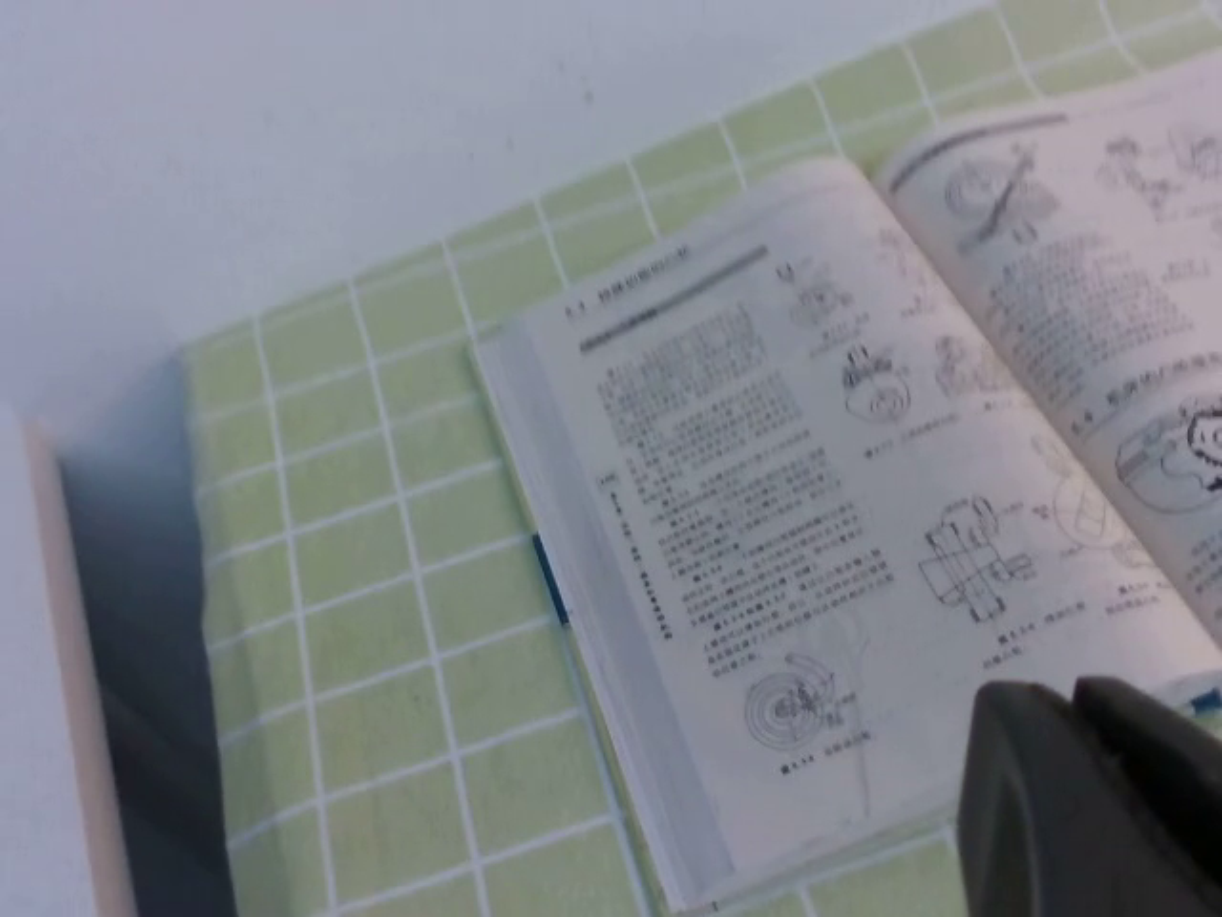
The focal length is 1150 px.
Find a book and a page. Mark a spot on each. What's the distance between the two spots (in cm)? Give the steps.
Book: at (867, 453), depth ≈ 42.9 cm
Page: at (825, 478), depth ≈ 43.1 cm
Difference across the image ≈ 1.8 cm
Depth difference = 43.1 − 42.9 = 0.2 cm
Straight-line distance = √(difference across the image² + depth difference²) = √(1.8² + 0.2²) = 1.8 cm
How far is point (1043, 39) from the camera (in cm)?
57.6
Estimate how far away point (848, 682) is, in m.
0.389
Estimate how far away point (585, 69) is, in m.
0.549
